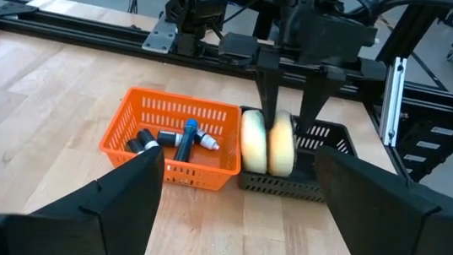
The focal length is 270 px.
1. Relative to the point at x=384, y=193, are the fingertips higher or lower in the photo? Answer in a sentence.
In the photo, the fingertips appear higher than the point at x=384, y=193.
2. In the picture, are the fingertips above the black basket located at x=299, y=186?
Yes.
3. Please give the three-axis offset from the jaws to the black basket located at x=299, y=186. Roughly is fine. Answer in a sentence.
Relative to the gripper's fingertips, the black basket located at x=299, y=186 is positioned 85 millimeters to the right, 133 millimeters down and 163 millimeters forward.
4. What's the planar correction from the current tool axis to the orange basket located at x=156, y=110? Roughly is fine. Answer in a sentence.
The in-plane displacement from the gripper axis to the orange basket located at x=156, y=110 amounts to 91 millimeters to the left and 78 millimeters down.
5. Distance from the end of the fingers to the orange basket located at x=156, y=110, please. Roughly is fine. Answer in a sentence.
From the fingertips, the distance to the orange basket located at x=156, y=110 comes to 284 millimeters.
